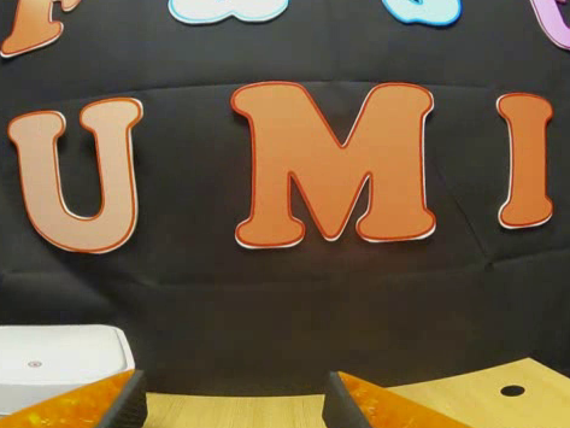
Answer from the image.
Operator: Need the camera-distance difference: point (x=505, y=293) minus the white garbage bin located at (x=42, y=367). Use a full sentence.
Robot: How much farther point (x=505, y=293) is than the white garbage bin located at (x=42, y=367) from the camera: 0.447 meters.
Operator: Point (x=322, y=189) and point (x=238, y=394): which one is nearer to the camera? Use a full sentence.
Robot: Of point (x=322, y=189) and point (x=238, y=394), the shallower in depth is point (x=322, y=189).
Operator: Quick one: depth of point (x=552, y=299)? Use a full sentence.
Robot: As far as I can tell, point (x=552, y=299) is 0.804 meters from the camera.
Operator: Point (x=388, y=312) is how far from the camera? Use a full sentence.
Robot: Point (x=388, y=312) has a depth from the camera of 0.766 meters.
Operator: For this image, is point (x=315, y=242) less than 0.3 meters away from the camera? Return a boolean.
Robot: False
